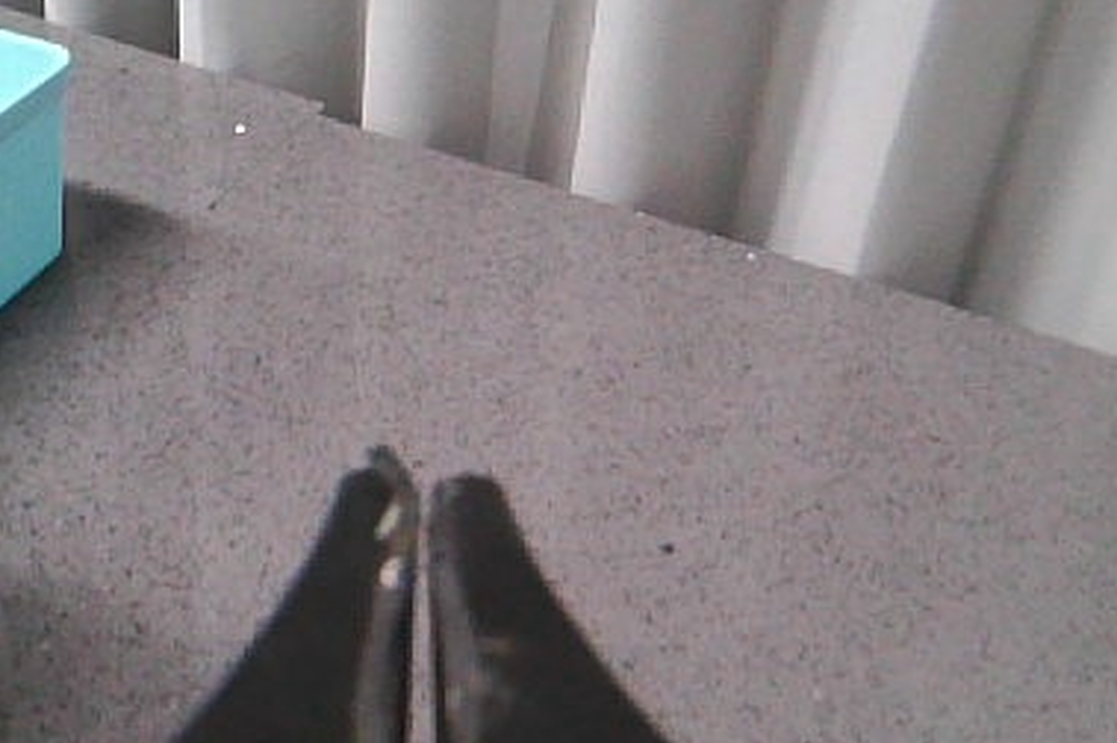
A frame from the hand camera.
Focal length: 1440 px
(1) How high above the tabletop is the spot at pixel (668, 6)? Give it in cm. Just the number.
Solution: 11.4
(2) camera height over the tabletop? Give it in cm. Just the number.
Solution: 40.2
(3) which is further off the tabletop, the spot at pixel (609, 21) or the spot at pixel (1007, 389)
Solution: spot at pixel (609, 21)
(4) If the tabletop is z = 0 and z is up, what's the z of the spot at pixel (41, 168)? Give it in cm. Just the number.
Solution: 5.8
